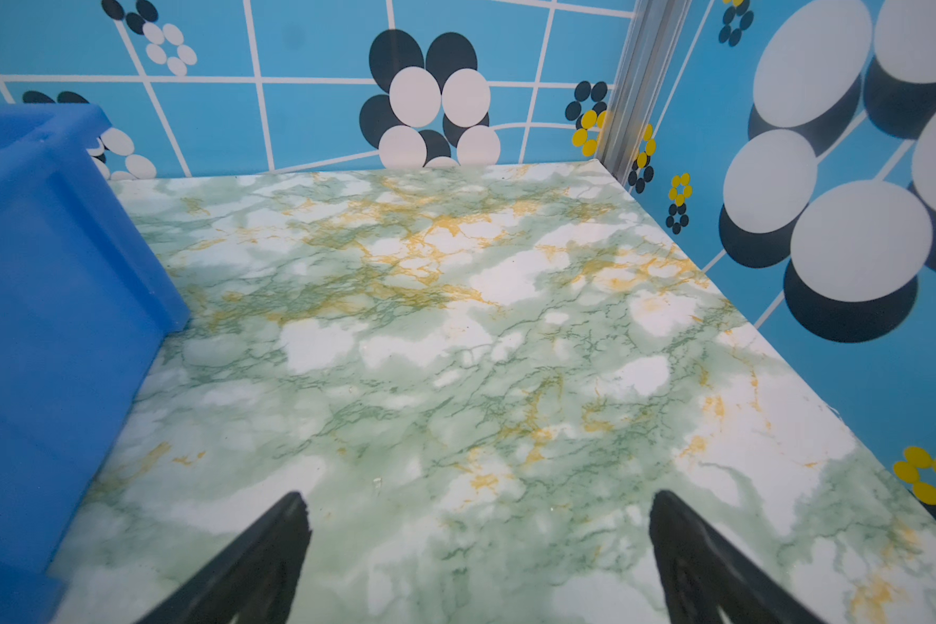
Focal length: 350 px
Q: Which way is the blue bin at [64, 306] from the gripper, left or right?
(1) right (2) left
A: 2
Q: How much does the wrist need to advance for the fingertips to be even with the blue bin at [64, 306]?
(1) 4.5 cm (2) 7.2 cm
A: 2
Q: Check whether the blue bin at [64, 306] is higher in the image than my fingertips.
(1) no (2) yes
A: 2
